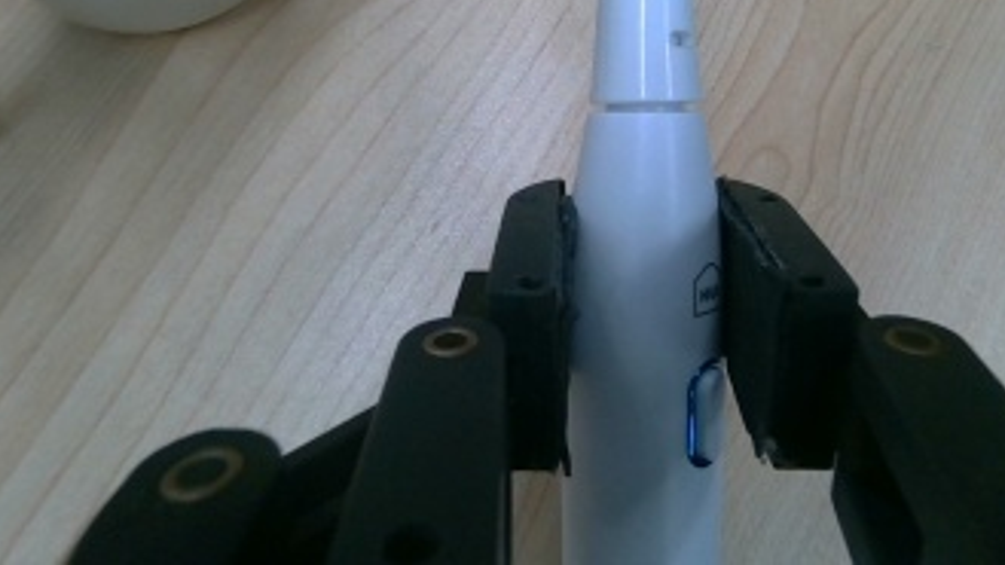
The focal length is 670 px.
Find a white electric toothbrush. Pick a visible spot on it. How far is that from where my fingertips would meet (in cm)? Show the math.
Where the fingertips would meet: pixel (628, 242), depth ≈ 11.4 cm
White electric toothbrush: pixel (639, 490), depth ≈ 9.1 cm
Ahead = object depth - fingertip depth = 9.1 - 11.4 = -2.3 cm
Right of the fingertips ≈ 0.0 cm
Down from the fingertips ≈ 3.3 cm
Straight-line distance = √(ahead² + right² + down²) = √((-2.3)² + 0.0² + 3.3²) = 4.0 cm
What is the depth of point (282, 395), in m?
0.139
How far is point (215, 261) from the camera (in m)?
0.143
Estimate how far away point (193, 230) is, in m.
0.143
